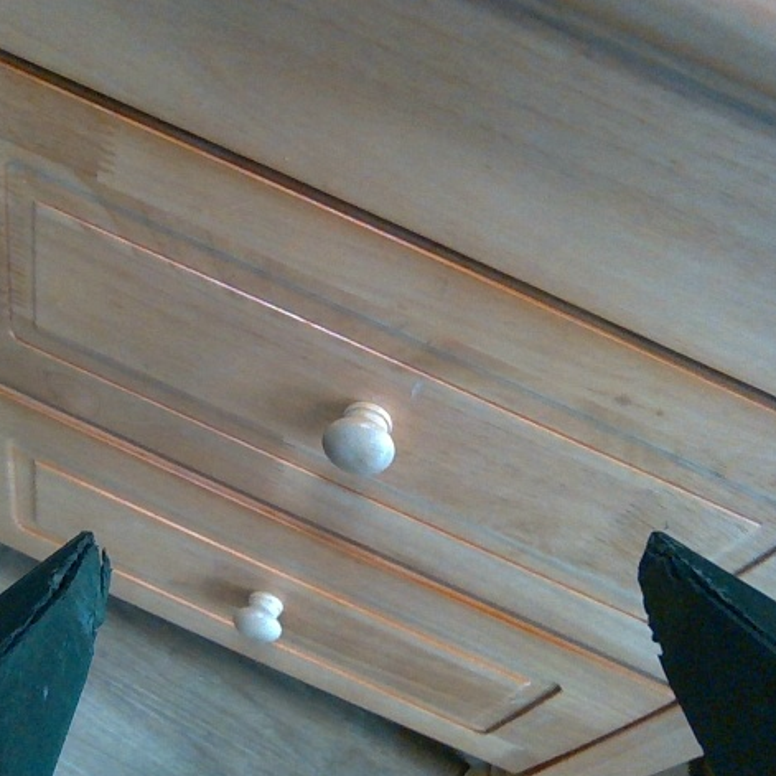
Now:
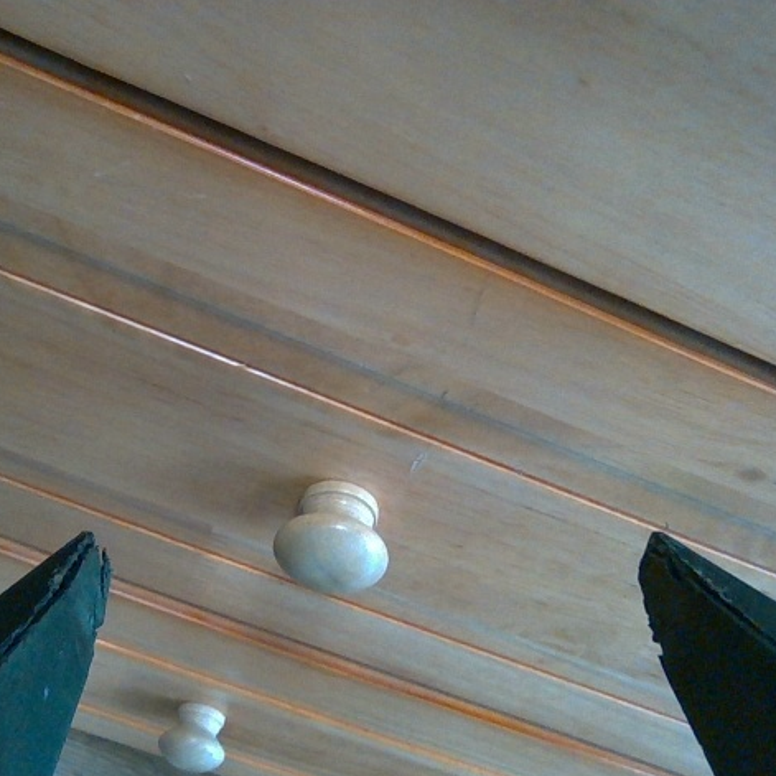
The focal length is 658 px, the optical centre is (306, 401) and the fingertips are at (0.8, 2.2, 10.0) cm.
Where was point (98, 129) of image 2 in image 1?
[236, 183]
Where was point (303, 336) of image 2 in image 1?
[345, 304]
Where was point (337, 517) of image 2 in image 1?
[363, 420]
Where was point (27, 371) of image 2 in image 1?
[176, 324]
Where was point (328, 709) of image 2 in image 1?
[360, 598]
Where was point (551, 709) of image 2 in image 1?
[522, 597]
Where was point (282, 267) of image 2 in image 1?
[333, 261]
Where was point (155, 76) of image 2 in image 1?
[270, 158]
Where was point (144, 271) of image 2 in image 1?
[254, 262]
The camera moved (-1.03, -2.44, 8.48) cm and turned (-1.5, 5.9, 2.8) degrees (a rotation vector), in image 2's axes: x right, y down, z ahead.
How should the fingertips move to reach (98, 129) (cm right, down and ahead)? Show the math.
Match in image 1: (236, 183)
Lens distortion: small
Corrected for the turn = (236, 183) rotated by (1.5, -5.9, -2.8) degrees = (154, 165)
Disparity in x = 154 - 98 = 56 px
Pixels from centre = 154 - 306 = -152 px
Depth = (focal length * move right - pixels from centre * move ahead) / disparity = (658 * (-1.03) - (-152) * 8.48) / 56 = (-677.74 - (-1288.96)) / 56 = 611.22 / 56 = 10.9 cm
Right of the camera = (x - centre x) * depth / focal length = (98 - 306) * 10.9 / 658 = -3.4 cm
Down from the camera = (y - centre y) * depth / focal length = (129 - 401) * 10.9 / 658 = -4.5 cm
Offset = (right, down, depth) - fingertips = (-3.4, -4.5, 10.9) - (0.8, 2.2, 10.0) = (-4.2, -6.7, 0.9) cm
Would the fingertips close on that exact spot? no
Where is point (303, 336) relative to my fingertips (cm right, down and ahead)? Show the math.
Match in image 1: (345, 304)
Lens distortion: small
Corrected for the turn = (345, 304) rotated by (1.5, -5.9, -2.8) degrees = (272, 286)
Disparity in y = 286 - 336 = -50 px
Pixels from centre = 286 - 401 = -115 px
Depth = (focal length * move down - pixels from centre * move ahead) / disparity = (658 * (-2.44) - (-115) * 8.48) / (-50) = (-1605.52 - (-975.2)) / (-50) = -630.32 / (-50) = 12.6 cm
Right of the camera = (x - centre x) * depth / focal length = (303 - 306) * 12.6 / 658 = -0.1 cm
Down from the camera = (y - centre y) * depth / focal length = (336 - 401) * 12.6 / 658 = -1.2 cm
Offset = (right, down, depth) - fingertips = (-0.1, -1.2, 12.6) - (0.8, 2.2, 10.0) = (-0.9, -3.4, 2.6) cm
Would the fingertips close on that exact spot? no
